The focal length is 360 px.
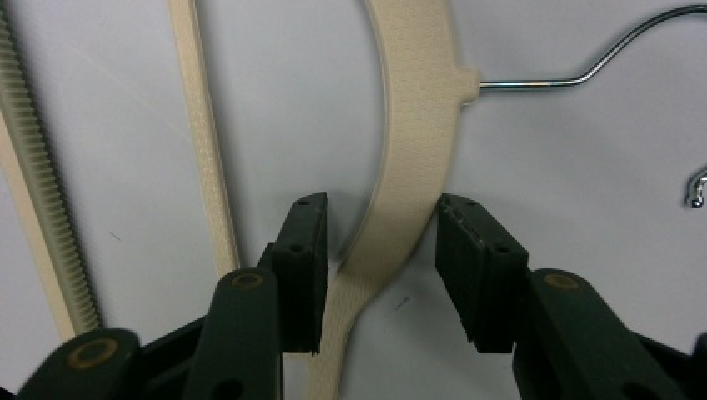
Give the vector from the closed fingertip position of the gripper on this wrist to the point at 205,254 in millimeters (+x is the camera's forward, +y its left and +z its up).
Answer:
(1, 55, -9)

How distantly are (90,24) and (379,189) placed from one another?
0.296ft

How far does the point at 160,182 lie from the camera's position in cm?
10.8

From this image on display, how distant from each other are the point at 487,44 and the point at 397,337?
0.092m

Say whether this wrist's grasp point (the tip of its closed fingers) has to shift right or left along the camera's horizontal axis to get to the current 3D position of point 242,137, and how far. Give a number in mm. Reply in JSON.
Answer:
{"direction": "left", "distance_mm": 40}

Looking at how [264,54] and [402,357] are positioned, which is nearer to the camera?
[264,54]

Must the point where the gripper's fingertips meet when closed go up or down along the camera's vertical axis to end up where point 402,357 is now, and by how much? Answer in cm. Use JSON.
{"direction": "down", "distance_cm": 4.4}

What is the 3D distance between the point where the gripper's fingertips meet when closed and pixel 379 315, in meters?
0.029

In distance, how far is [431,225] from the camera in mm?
108

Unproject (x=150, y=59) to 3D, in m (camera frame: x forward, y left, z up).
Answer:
(0.099, 0.055, 0.039)

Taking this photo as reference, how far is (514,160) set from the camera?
102mm

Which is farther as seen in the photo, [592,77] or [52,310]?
[52,310]

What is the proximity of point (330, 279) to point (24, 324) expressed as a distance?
10.7cm

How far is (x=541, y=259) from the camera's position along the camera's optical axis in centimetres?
10.9

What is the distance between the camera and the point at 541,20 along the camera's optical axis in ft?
0.303

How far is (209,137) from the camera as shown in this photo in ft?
0.338

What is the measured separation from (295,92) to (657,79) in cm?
9.6

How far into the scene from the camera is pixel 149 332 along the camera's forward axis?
0.401ft

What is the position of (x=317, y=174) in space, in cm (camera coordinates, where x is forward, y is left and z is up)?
(10.5, 1.0, 0.8)

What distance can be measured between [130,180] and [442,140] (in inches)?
3.64

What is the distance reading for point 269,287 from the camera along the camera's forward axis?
0.065 meters

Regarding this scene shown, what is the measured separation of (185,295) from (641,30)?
151 millimetres

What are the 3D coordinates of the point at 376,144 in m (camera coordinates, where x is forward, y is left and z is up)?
(0.102, -0.007, 0.016)

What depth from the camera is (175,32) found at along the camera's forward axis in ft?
0.316
